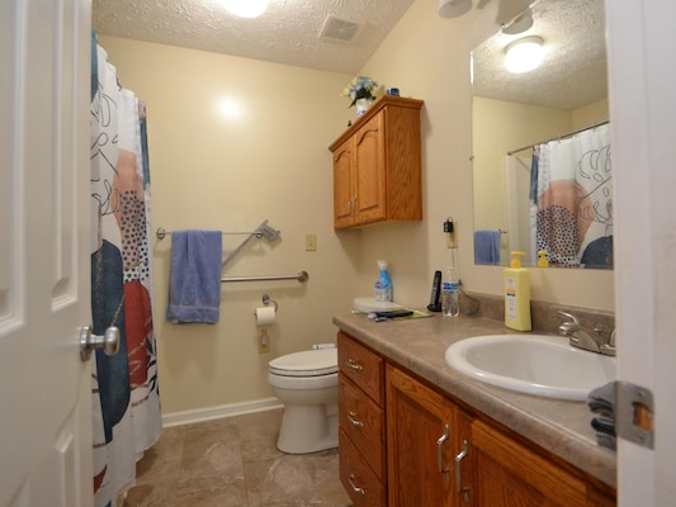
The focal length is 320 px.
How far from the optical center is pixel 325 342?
2.46m

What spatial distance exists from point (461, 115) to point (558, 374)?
1089 millimetres

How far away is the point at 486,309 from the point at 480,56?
3.41 ft

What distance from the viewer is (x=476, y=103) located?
1325 millimetres

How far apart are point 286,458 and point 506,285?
1.47 m

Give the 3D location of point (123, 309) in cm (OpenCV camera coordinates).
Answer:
(-90, 24, 140)

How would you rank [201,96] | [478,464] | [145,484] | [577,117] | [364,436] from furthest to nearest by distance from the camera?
1. [201,96]
2. [145,484]
3. [364,436]
4. [577,117]
5. [478,464]

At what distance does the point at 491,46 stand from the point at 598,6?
0.39 m

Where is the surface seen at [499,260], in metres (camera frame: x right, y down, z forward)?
(0.64, 0.03, 1.26)

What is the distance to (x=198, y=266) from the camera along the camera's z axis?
2.15m

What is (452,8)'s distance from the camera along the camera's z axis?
117cm

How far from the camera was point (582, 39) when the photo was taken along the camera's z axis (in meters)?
0.96

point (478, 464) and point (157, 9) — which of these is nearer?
point (478, 464)

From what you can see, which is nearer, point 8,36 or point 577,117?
point 8,36

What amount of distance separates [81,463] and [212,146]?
6.54ft

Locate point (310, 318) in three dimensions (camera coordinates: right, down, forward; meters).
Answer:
(-0.20, 0.49, 2.43)

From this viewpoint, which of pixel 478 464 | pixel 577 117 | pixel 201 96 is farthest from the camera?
pixel 201 96

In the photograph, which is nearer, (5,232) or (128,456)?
(5,232)

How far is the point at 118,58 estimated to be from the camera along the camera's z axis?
6.82 feet

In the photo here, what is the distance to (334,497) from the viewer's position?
4.81 ft

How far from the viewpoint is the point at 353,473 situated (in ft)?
4.17

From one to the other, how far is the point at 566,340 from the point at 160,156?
237cm

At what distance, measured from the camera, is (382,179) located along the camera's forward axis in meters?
1.68
